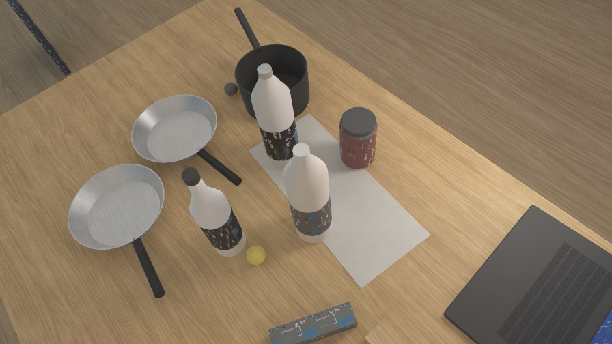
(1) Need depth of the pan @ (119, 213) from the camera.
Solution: I'd say 1060 mm.
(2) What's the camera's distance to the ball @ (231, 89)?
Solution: 1223 mm, roughly.
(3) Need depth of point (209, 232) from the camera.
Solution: Roughly 861 mm.
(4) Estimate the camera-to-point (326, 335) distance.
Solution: 840 mm, roughly.
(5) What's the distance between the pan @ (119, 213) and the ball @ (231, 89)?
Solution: About 461 mm.
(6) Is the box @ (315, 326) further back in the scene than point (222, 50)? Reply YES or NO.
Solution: NO
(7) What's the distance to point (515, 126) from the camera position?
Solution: The depth is 2033 mm.
